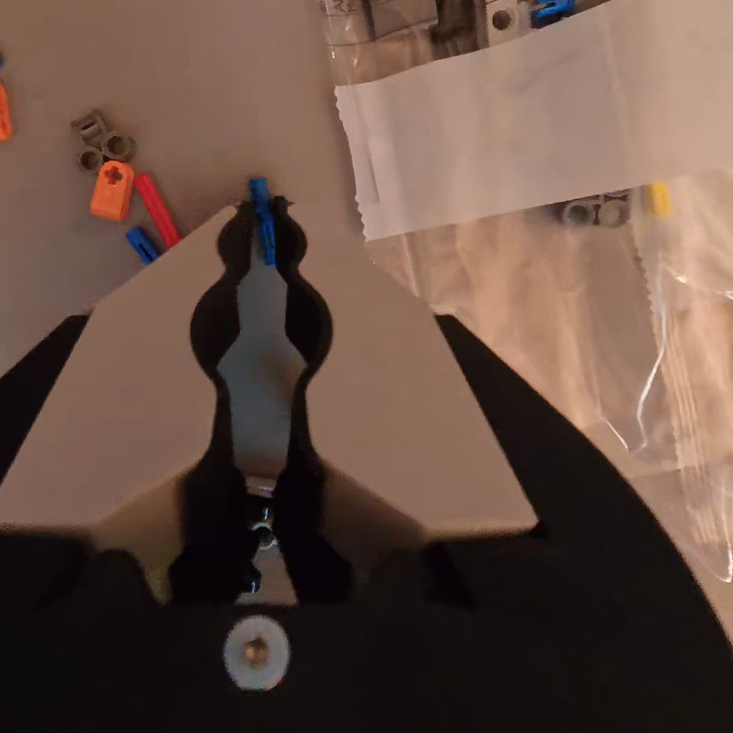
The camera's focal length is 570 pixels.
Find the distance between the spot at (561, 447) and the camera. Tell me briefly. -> The spot at (561, 447) lies at roughly 8.2 cm from the camera.
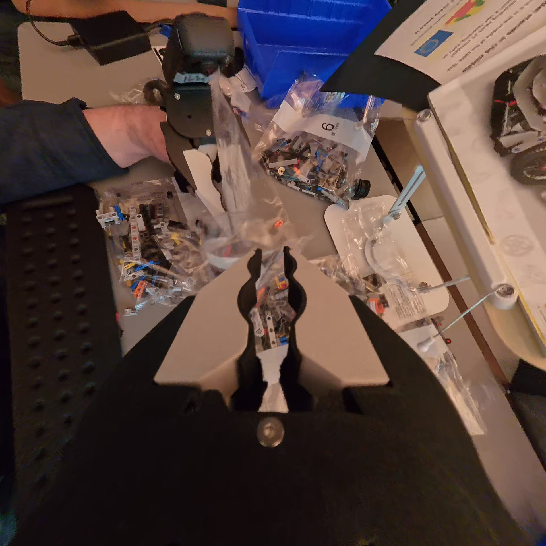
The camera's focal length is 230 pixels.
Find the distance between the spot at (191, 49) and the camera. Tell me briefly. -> The spot at (191, 49) lies at roughly 16.9 cm from the camera.
